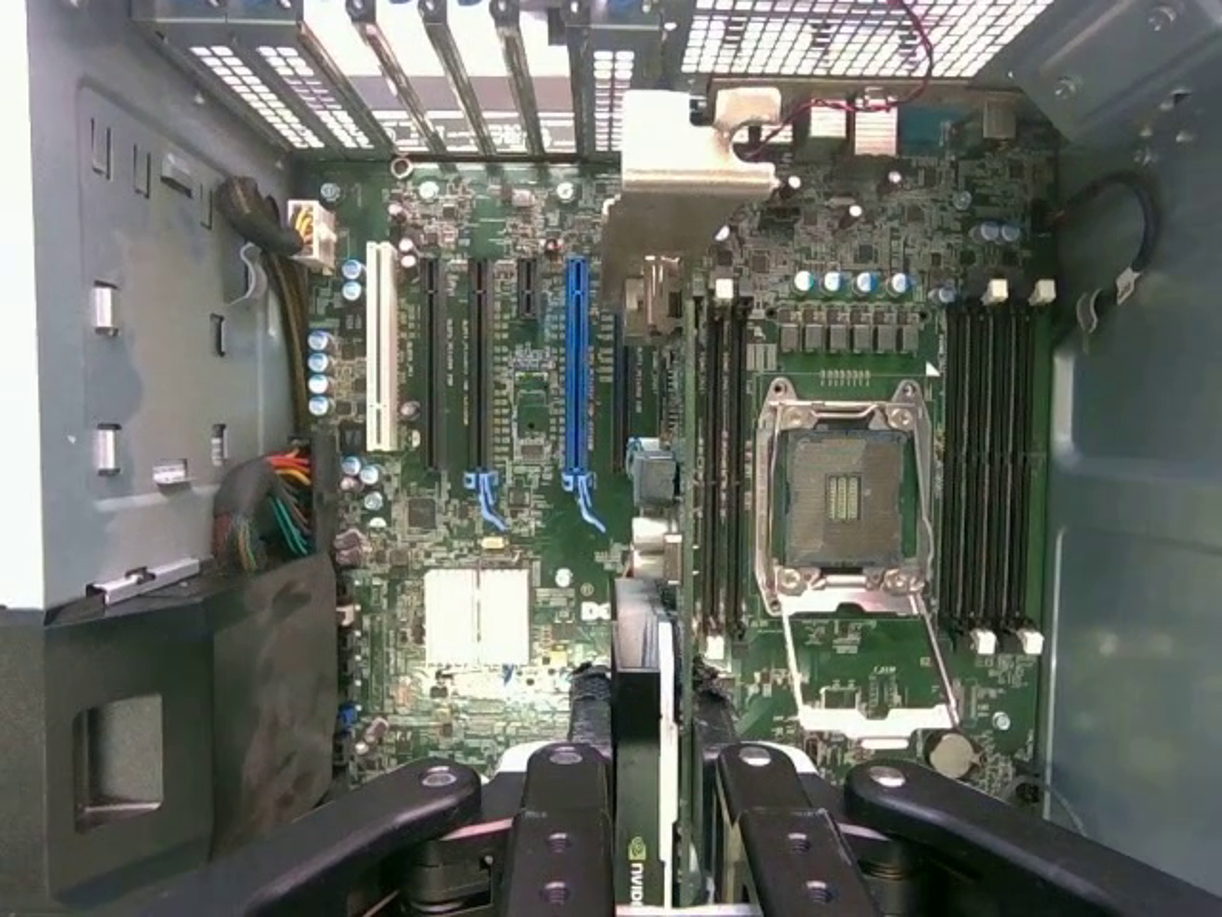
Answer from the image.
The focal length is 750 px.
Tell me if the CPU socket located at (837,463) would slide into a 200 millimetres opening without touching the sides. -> Yes.
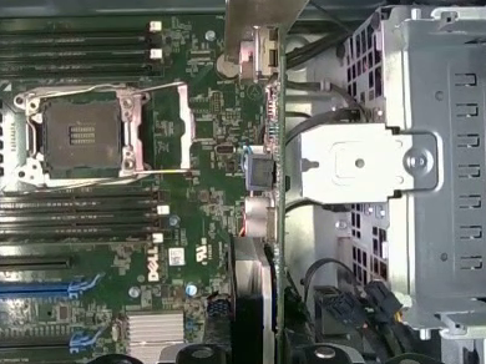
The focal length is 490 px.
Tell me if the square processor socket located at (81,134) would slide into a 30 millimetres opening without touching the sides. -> No.
